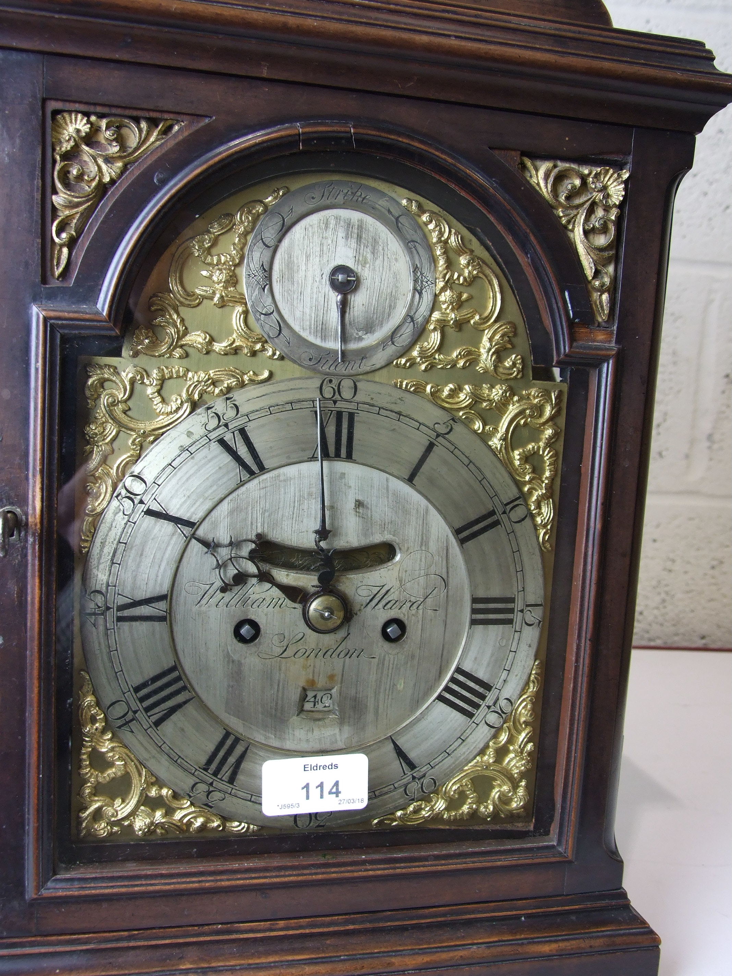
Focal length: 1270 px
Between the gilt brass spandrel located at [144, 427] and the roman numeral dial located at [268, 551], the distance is 6.4 centimeters.
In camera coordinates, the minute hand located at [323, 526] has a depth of 45.5 centimeters.
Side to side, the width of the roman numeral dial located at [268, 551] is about 16.9 centimeters.
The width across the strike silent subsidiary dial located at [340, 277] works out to 7.0 centimeters.
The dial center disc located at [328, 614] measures 11.0 centimeters across.
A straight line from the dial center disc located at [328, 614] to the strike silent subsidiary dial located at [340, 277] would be 12.1 centimeters long.
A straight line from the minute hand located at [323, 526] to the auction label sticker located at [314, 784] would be 9.6 centimeters long.
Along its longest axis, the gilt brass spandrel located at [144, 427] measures 7.9 centimeters.
